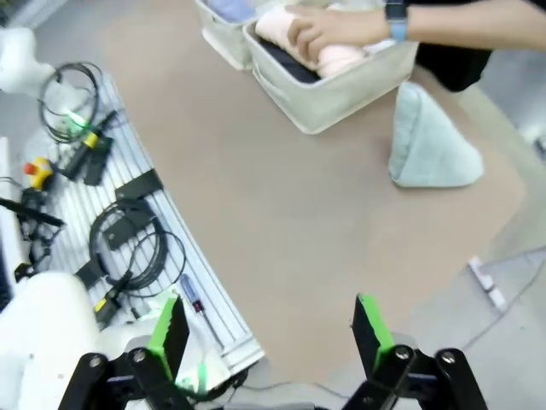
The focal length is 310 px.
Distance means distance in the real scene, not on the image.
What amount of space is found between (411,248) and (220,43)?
0.60 meters

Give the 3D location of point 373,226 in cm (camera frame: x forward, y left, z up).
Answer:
(50.5, -16.8, -2.5)

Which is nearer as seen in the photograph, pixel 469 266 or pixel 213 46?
pixel 213 46

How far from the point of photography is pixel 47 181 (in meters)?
0.80

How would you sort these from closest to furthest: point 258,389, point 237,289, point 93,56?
point 237,289
point 258,389
point 93,56

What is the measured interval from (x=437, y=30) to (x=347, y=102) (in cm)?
20.7

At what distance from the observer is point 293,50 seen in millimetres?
475

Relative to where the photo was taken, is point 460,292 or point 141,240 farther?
point 460,292

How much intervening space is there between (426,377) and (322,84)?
0.44m

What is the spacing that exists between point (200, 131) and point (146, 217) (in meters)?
0.26

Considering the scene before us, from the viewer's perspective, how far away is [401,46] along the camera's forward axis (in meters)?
0.45

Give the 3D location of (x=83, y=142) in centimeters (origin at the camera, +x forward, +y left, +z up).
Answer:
(80.1, 57.8, 21.1)

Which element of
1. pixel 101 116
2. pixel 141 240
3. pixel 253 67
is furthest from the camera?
pixel 101 116

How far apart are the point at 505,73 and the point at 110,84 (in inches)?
90.90

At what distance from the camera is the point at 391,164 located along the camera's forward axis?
1.634ft

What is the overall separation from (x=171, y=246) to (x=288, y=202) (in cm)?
32.8

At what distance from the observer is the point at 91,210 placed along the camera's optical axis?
763 millimetres

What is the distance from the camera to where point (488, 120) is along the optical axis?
4.776ft

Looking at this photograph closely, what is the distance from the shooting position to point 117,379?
84 mm

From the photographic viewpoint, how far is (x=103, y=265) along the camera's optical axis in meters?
0.70

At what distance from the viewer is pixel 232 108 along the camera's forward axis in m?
0.61

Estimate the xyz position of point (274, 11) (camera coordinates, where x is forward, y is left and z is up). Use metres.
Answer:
(0.494, -0.001, 0.372)

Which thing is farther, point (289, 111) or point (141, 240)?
point (141, 240)
